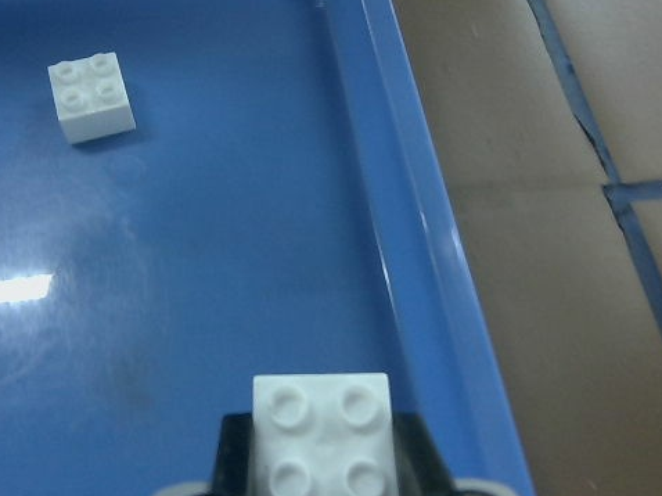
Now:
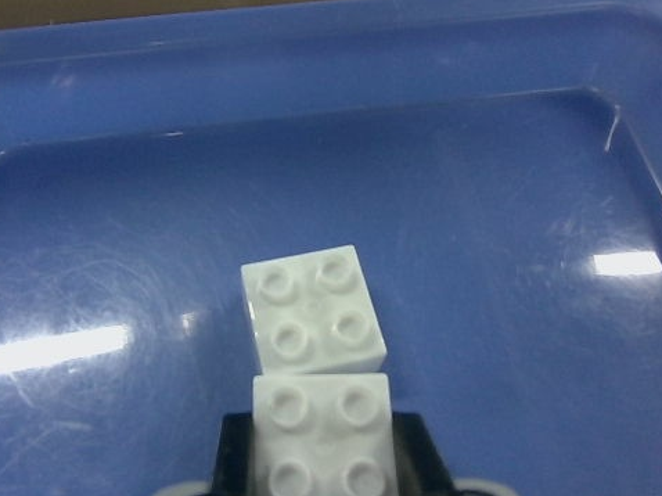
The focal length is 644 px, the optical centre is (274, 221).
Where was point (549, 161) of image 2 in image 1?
[267, 18]
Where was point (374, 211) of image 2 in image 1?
[151, 44]
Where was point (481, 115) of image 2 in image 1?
out of view
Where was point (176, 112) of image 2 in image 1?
out of view
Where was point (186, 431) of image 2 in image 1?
[18, 154]
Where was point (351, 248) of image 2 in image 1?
[114, 54]
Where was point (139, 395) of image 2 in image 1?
out of view
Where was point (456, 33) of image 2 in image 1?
out of view
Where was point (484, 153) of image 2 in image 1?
[227, 13]
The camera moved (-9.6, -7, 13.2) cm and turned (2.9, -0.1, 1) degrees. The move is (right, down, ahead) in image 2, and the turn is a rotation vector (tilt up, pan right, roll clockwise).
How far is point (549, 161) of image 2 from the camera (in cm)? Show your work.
In image 1: (267, 18)
Lens distortion: small
Corrected for the turn = (267, 18) rotated by (-2.9, 0.1, -1) degrees = (265, 53)
Shift in x = 265 − 549 = -284 px
Pixels from centre = 265 − 274 = -9 px
Depth = (focal length × move right − pixels from centre × move ahead) / shift = (644 × (-9.6) − (-9) × 13.2) / (-284) = (-6182.4 − (-118.8)) / (-284) = -6063.6 / (-284) = 21.4 cm
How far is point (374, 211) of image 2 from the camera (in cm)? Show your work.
In image 1: (151, 44)
Lens distortion: small
Corrected for the turn = (151, 44) rotated by (-2.9, 0.1, -1) degrees = (151, 81)
Shift in x = 151 − 374 = -223 px
Pixels from centre = 151 − 274 = -123 px
Depth = (focal length × move right − pixels from centre × move ahead) / shift = (644 × (-9.6) − (-123) × 13.2) / (-223) = (-6182.4 − (-1623.6)) / (-223) = -4558.8 / (-223) = 20.4 cm
